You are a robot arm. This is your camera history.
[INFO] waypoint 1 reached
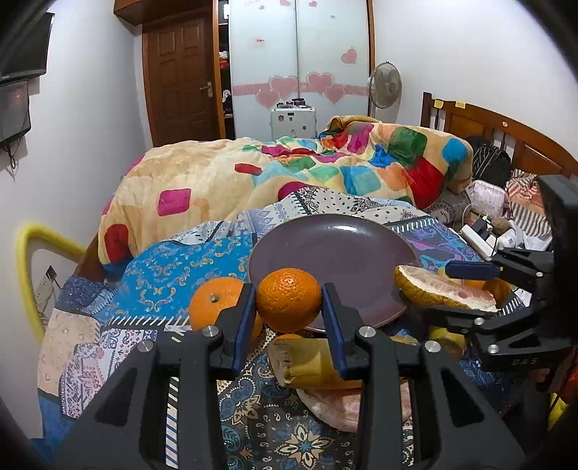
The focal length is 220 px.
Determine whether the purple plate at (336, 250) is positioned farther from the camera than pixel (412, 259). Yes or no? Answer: Yes
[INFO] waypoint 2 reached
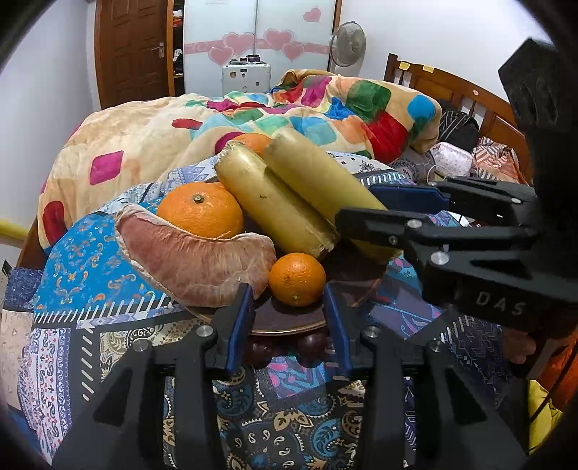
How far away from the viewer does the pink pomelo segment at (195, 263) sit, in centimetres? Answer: 11.2cm
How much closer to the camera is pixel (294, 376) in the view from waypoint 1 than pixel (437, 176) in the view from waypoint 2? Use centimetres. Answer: 66.4cm
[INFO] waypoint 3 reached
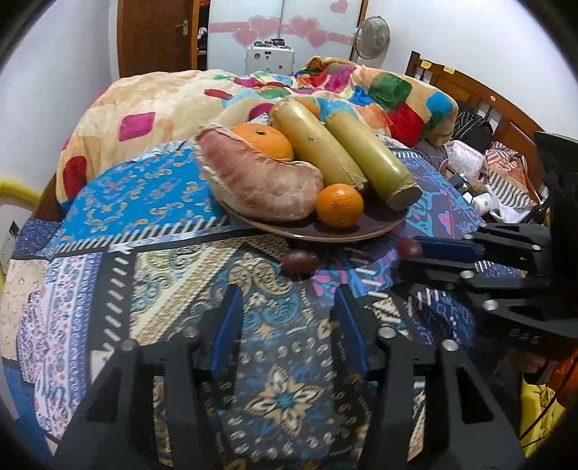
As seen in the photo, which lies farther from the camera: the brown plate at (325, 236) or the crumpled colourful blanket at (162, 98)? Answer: The crumpled colourful blanket
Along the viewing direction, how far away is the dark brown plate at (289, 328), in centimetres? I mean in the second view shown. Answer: 11.5cm
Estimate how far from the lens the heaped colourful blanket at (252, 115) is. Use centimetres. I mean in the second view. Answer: 56.3cm
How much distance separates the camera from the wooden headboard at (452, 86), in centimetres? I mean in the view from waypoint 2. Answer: 82.9cm
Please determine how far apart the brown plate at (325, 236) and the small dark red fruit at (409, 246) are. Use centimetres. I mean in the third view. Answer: 6.1cm
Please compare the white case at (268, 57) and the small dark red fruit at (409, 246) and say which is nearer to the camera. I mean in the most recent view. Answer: The small dark red fruit
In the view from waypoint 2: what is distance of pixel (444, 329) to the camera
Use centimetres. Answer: 13.0cm
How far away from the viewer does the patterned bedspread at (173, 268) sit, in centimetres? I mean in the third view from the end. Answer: 26.5cm
